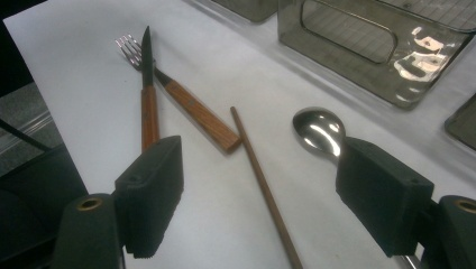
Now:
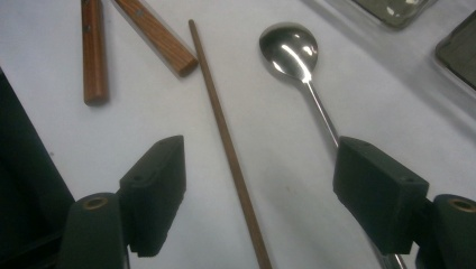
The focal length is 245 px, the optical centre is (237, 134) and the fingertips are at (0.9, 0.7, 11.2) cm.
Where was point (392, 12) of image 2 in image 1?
[401, 98]
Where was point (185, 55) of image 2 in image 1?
[232, 135]
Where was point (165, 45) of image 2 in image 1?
[214, 128]
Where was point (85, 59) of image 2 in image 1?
[144, 140]
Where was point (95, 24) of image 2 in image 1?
[153, 110]
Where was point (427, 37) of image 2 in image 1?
[434, 116]
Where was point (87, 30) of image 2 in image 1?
[146, 117]
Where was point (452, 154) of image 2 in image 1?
out of view
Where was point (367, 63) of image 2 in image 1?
[388, 138]
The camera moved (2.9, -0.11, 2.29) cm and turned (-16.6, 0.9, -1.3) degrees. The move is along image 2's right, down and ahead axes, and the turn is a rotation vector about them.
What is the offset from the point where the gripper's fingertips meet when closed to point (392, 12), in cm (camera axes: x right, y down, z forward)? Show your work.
In image 1: (401, 98)
Lens distortion: small
Without the rotation = (401, 98) rotated by (16.6, -0.9, 1.3) degrees = (411, 25)
Shift in x = 411 - 392 = 19 px
Pixels from centre = 411 - 237 = 174 px
Depth = (focal length · move right - pixels from centre · move ahead) / shift = (245 · 2.9 - 174 · 2.29) / 19 = (710.5 - 398.46) / 19 = 312.04 / 19 = 16.4 cm
Right of the camera ≈ 10.5 cm
Down from the camera ≈ -8.3 cm
Offset = (right, down, depth) - fingertips = (10.5, -8.3, 16.4) - (0.9, 0.7, 11.2) = (9.6, -9.0, 5.2) cm
Would the fingertips close on that exact spot? no
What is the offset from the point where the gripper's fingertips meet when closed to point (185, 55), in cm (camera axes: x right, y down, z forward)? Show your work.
In image 1: (232, 135)
Lens distortion: small
Without the rotation = (232, 135) rotated by (16.6, -0.9, 1.3) degrees = (229, 62)
Shift in x = 229 - 185 = 44 px
Pixels from centre = 229 - 237 = -8 px
Depth = (focal length · move right - pixels from centre · move ahead) / shift = (245 · 2.9 - (-8) · 2.29) / 44 = (710.5 - (-18.32)) / 44 = 728.82 / 44 = 16.6 cm
Right of the camera = (x - centre x) · depth / focal length = (185 - 237) · 16.6 / 245 = -3.5 cm
Down from the camera = (y - centre y) · depth / focal length = (55 - 134) · 16.6 / 245 = -5.4 cm
Offset = (right, down, depth) - fingertips = (-3.5, -5.4, 16.6) - (0.9, 0.7, 11.2) = (-4.4, -6.1, 5.4) cm
Would the fingertips close on that exact spot? no
